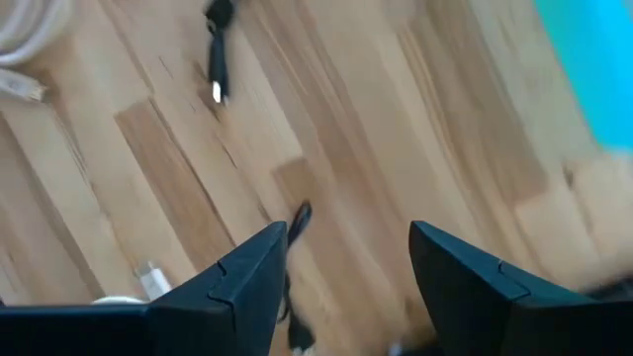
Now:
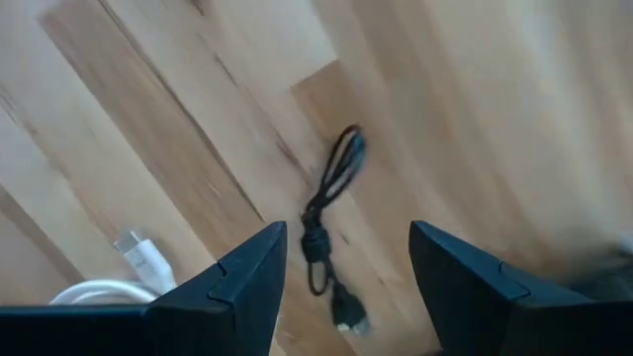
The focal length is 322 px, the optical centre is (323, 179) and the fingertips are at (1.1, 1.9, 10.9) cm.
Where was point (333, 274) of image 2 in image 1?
[291, 307]
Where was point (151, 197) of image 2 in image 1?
[167, 238]
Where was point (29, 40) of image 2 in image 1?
[105, 127]
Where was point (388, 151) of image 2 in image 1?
[333, 219]
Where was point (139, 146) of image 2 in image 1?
[164, 203]
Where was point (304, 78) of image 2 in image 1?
[280, 165]
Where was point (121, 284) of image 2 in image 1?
[133, 300]
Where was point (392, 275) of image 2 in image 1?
[336, 312]
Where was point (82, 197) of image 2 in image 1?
[117, 235]
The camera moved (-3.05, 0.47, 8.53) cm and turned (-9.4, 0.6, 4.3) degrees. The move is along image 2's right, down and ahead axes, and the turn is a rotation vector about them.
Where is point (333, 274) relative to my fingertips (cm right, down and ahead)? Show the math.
Match in image 1: (291, 307)
Lens distortion: small
With the camera's turn undone = (291, 307) rotated by (9.4, -0.6, -4.3) degrees = (297, 251)
Parallax in x = 297 - 333 = -36 px
Pixels from centre = 297 - 323 = -26 px
Depth = (focal length * move right - pixels from centre * move ahead) / parallax = (322 * (-3.05) - (-26) * 8.53) / (-36) = (-982.1 - (-221.78)) / (-36) = -760.32 / (-36) = 21.1 cm
Right of the camera = (x - centre x) * depth / focal length = (333 - 323) * 21.1 / 322 = 0.7 cm
Down from the camera = (y - centre y) * depth / focal length = (274 - 179) * 21.1 / 322 = 6.2 cm
Offset = (right, down, depth) - fingertips = (0.7, 6.2, 21.1) - (1.1, 1.9, 10.9) = (-0.4, 4.3, 10.2) cm
Between the fingers? no
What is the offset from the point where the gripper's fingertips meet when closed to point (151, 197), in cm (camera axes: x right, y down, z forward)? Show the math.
Match in image 1: (167, 238)
Lens distortion: small, but the shift is too small to rely on once the turn is undone
Depth ≈ 20.2 cm
Right of the camera = (x - centre x) * depth / focal length = (151 - 323) * 20.2 / 322 = -10.8 cm
Down from the camera = (y - centre y) * depth / focal length = (197 - 179) * 20.2 / 322 = 1.1 cm
Offset = (right, down, depth) - fingertips = (-10.8, 1.1, 20.2) - (1.1, 1.9, 10.9) = (-11.9, -0.8, 9.3) cm
Between the fingers? no
